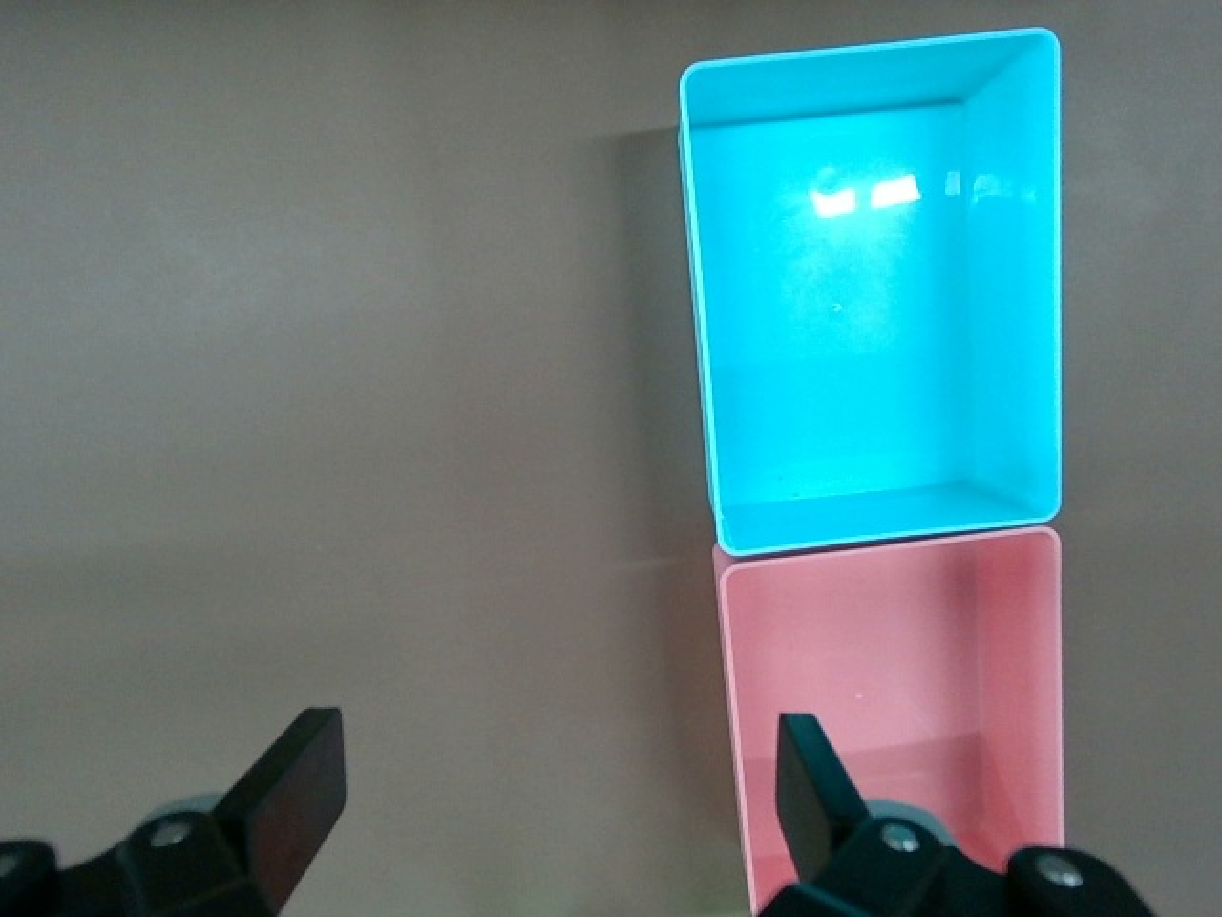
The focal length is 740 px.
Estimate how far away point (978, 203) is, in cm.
55.1
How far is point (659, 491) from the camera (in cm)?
59.8
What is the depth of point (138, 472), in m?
0.589
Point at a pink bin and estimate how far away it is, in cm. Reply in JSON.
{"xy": [919, 644], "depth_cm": 62.2}
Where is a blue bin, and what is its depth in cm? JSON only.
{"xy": [871, 190], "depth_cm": 56.3}
